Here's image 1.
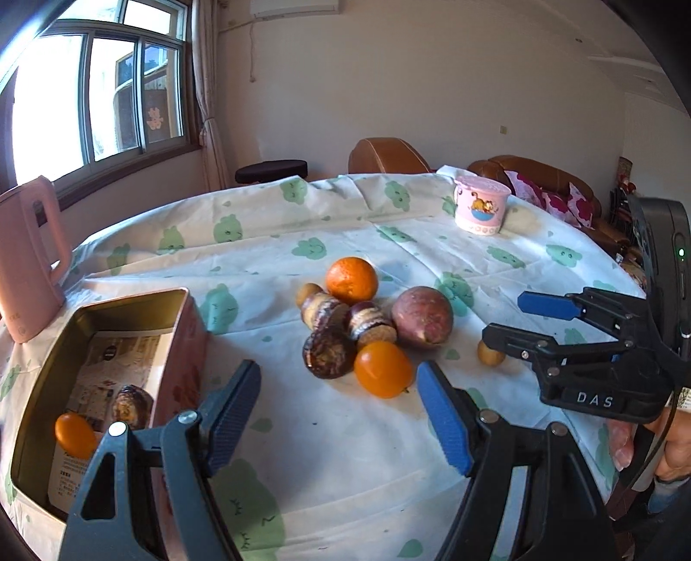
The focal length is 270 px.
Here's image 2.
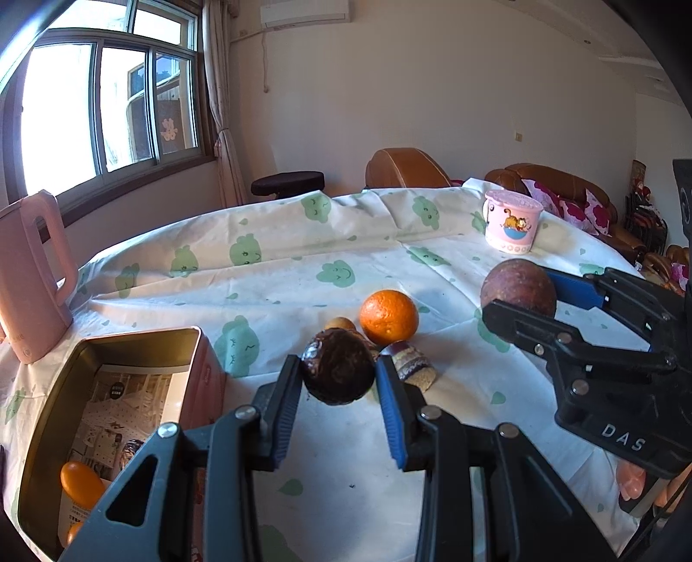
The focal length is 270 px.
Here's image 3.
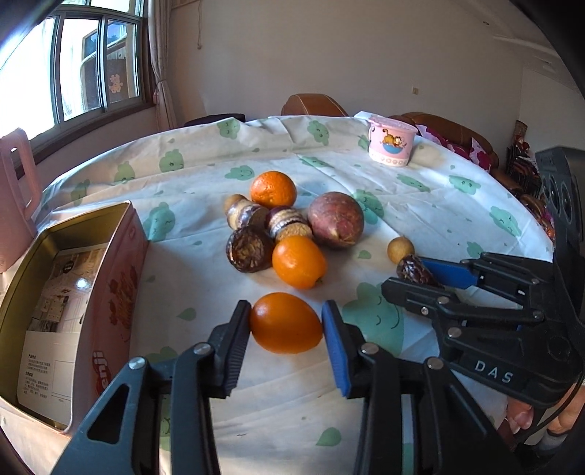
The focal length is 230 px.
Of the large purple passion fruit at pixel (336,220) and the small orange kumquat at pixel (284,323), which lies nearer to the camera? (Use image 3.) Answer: the small orange kumquat
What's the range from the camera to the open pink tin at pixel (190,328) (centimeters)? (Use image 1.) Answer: approx. 17.4 cm
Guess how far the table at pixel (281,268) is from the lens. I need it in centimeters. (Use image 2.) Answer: approx. 32.3 cm
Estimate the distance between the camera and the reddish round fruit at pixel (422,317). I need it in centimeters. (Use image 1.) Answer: approx. 17.5 cm
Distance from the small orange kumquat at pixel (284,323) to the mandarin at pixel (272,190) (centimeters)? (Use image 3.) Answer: approx. 13.7 cm
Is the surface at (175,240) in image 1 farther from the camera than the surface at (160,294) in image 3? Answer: yes
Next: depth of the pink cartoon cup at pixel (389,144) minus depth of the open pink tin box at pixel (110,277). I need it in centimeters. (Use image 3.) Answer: approx. 23.5 cm
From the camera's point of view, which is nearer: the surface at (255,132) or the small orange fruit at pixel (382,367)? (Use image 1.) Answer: the small orange fruit at pixel (382,367)
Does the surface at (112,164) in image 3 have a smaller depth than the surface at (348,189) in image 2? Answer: yes
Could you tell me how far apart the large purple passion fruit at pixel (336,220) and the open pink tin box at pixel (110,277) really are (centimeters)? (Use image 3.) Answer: approx. 16.8 cm
